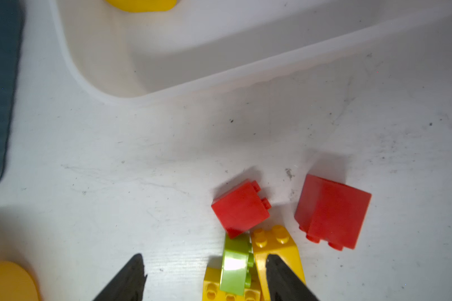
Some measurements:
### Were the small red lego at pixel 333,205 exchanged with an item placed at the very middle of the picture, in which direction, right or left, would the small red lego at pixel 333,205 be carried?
Left

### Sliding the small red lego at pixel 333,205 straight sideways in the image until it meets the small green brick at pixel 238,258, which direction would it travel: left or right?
Left

